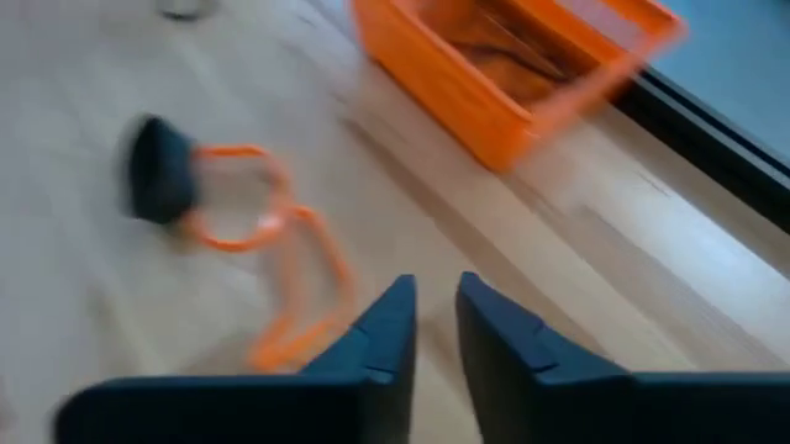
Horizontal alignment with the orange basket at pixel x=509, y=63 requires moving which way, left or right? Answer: Right.
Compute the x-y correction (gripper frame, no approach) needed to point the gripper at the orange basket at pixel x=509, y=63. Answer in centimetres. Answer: Right: 5.4 centimetres, then up: 6.0 centimetres.
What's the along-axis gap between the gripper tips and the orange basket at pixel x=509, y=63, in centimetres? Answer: Roughly 16.9 centimetres.
